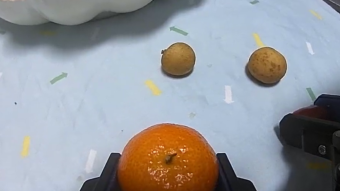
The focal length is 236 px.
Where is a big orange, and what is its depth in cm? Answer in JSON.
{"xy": [168, 171], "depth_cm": 9.0}
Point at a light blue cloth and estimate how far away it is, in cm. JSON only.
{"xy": [48, 114], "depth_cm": 14.7}
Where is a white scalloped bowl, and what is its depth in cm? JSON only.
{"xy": [101, 7], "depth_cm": 16.0}
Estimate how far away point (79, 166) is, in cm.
12.7
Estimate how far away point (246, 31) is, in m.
0.189
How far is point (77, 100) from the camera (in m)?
0.153
